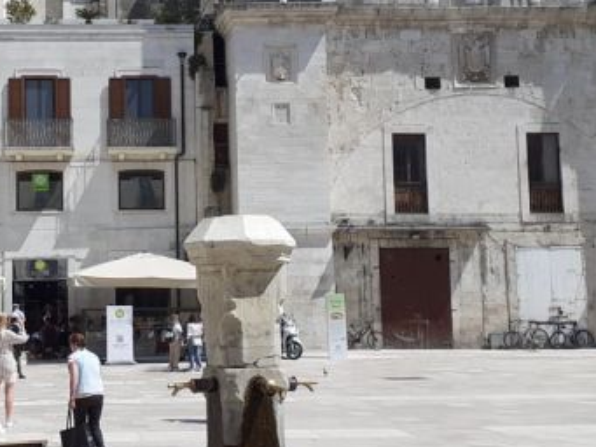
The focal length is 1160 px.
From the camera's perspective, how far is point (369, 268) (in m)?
33.0

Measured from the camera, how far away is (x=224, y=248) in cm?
575

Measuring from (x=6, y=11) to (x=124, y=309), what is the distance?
584 inches

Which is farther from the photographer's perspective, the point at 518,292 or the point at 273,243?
the point at 518,292

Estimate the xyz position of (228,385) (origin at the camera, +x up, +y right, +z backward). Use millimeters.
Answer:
(-794, -347, -5776)

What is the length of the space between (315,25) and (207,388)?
2774 centimetres

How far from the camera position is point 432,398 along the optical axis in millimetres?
19796

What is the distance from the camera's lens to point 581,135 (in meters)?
34.6

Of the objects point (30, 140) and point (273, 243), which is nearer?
point (273, 243)

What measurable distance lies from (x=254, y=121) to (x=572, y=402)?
50.0ft

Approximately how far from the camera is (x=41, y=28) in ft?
110

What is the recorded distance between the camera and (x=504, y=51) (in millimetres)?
34362

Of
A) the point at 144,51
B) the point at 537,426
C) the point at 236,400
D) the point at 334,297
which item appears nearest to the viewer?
the point at 236,400

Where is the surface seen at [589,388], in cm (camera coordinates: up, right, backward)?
(-291, 512, -2184)

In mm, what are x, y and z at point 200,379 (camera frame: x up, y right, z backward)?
(-788, -495, -5901)

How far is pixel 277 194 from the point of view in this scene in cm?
3231

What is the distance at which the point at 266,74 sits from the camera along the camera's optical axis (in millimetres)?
32478

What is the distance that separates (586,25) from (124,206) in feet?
46.9

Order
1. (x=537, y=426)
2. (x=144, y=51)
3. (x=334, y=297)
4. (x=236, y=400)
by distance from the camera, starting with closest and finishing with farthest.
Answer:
(x=236, y=400) → (x=537, y=426) → (x=334, y=297) → (x=144, y=51)

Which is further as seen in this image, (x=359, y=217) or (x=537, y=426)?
(x=359, y=217)

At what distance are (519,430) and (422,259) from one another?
18.2 meters

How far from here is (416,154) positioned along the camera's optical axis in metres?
33.8

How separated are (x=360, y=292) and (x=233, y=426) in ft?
89.3
